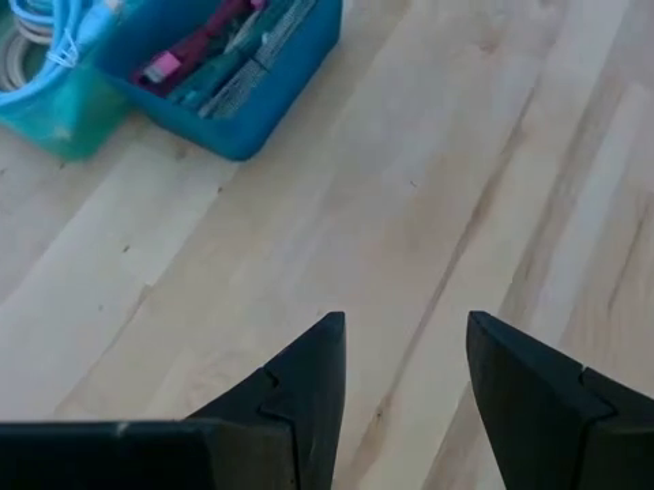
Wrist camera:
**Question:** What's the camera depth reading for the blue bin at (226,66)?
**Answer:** 38.4 cm

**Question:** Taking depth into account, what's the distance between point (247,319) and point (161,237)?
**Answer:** 9.8 cm

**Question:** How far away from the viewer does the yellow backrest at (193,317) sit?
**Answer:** I don't see the yellow backrest anywhere in the frame.

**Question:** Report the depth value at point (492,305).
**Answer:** 31.3 cm

